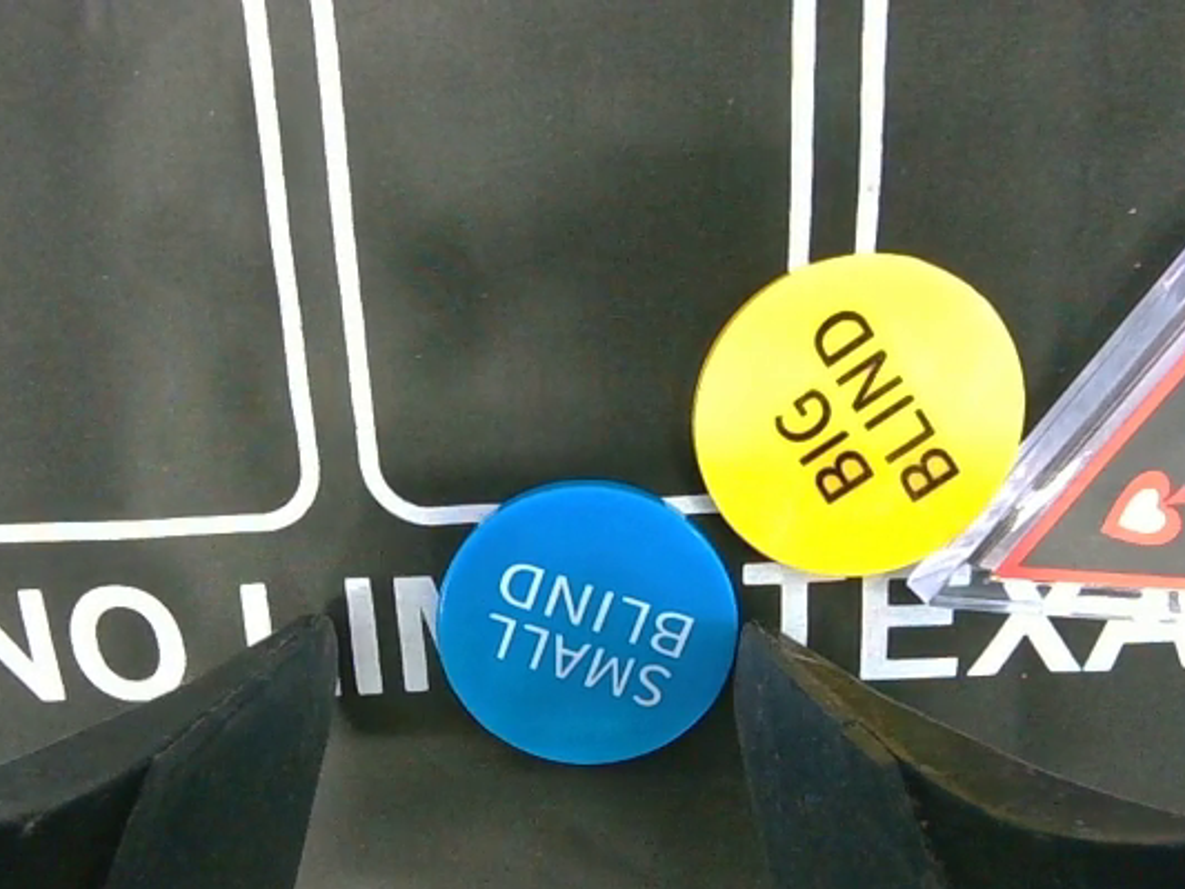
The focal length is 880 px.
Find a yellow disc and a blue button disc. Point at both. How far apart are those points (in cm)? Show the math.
Yellow disc: pixel (859, 401), depth ≈ 13.3 cm
Blue button disc: pixel (588, 605), depth ≈ 14.1 cm
Difference across the image ≈ 5.2 cm
Depth difference = 14.1 − 13.3 = 0.8 cm
Straight-line distance = √(difference across the image² + depth difference²) = √(5.2² + 0.8²) = 5.3 cm
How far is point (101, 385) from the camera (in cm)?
14.2
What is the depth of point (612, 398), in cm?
14.0
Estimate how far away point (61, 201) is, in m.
0.134
